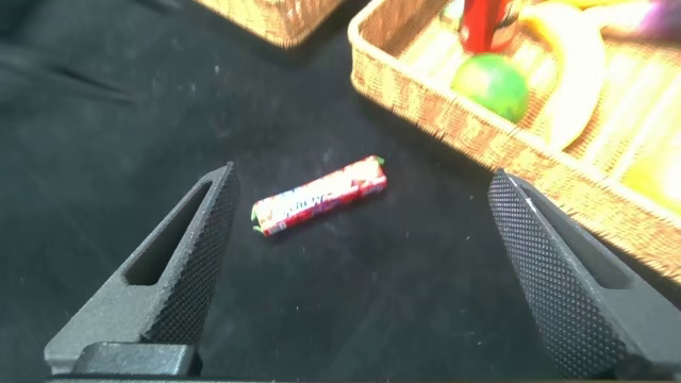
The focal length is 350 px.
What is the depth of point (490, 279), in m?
0.304
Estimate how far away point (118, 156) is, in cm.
38.2
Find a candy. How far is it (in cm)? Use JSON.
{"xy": [319, 196], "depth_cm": 32.4}
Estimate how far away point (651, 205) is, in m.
0.253
